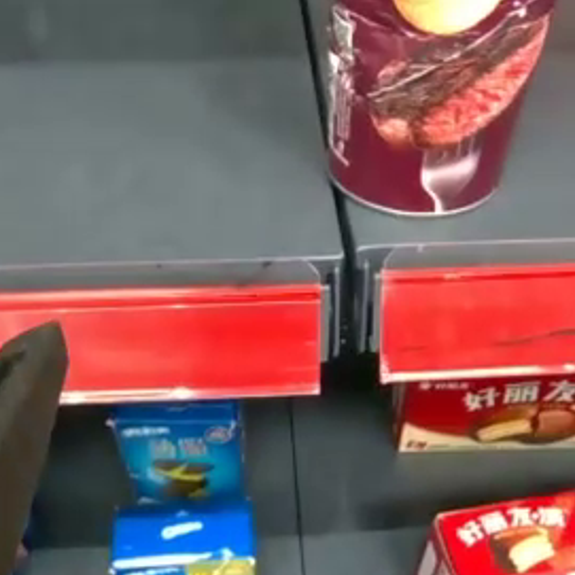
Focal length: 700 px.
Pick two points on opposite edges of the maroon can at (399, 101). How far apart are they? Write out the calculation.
True size ≈ 5.8 cm
Edges: (329, 101), (518, 101)
Apparent size = 518 − 329 = 189 px
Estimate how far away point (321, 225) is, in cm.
24.0
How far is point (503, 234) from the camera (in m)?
0.231
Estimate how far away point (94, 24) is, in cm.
33.2
